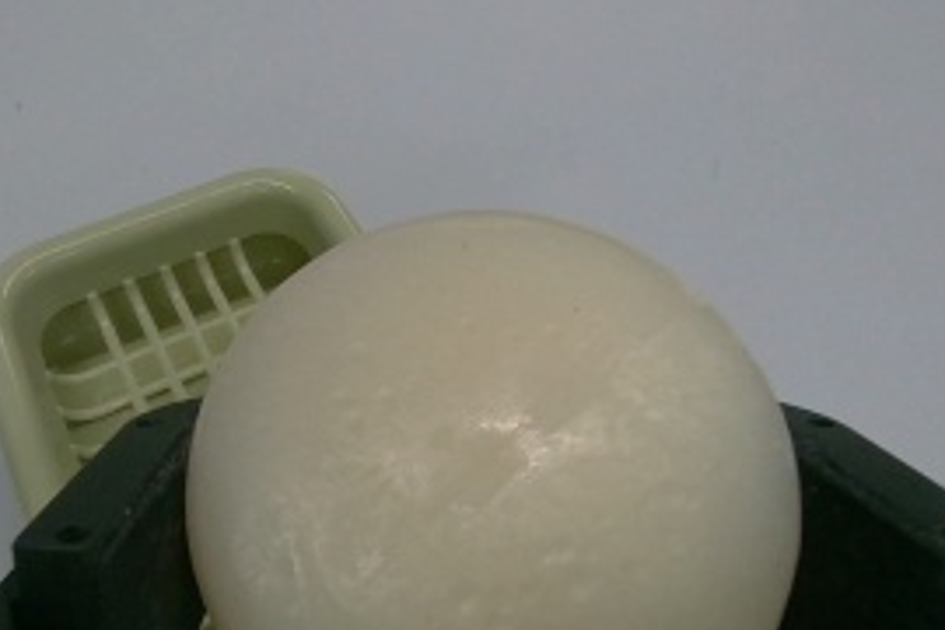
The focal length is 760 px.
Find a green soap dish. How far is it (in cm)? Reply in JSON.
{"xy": [117, 306], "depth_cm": 17.7}
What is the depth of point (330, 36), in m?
0.252
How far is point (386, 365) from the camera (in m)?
0.074
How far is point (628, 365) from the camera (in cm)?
7.3
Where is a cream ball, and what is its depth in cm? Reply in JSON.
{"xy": [491, 481], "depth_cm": 6.8}
